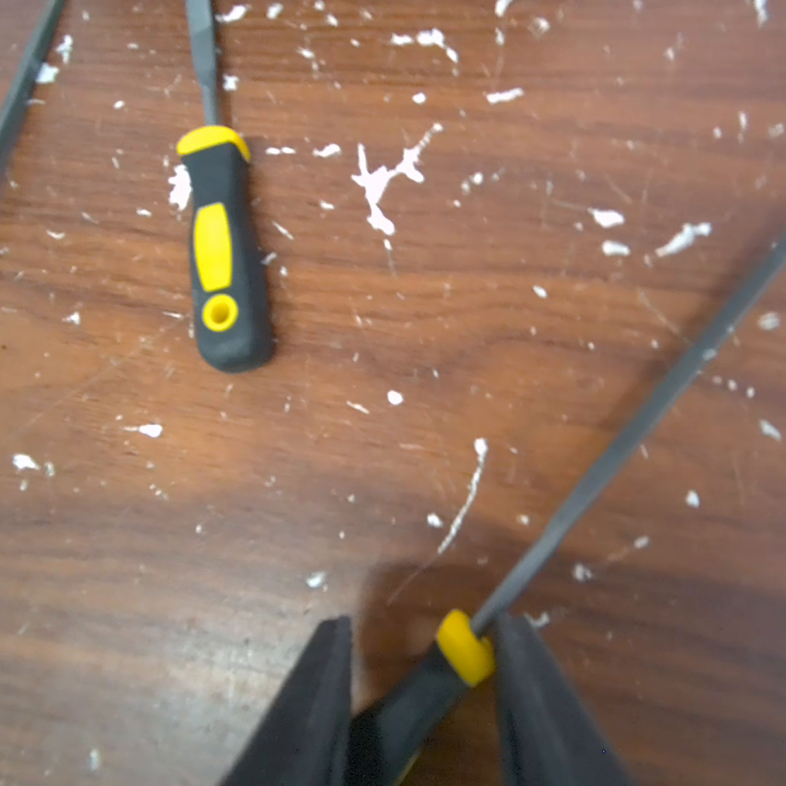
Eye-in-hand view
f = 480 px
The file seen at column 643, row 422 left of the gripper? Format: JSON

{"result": false}

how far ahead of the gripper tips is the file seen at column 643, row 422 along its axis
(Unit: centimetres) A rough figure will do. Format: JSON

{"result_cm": 3}

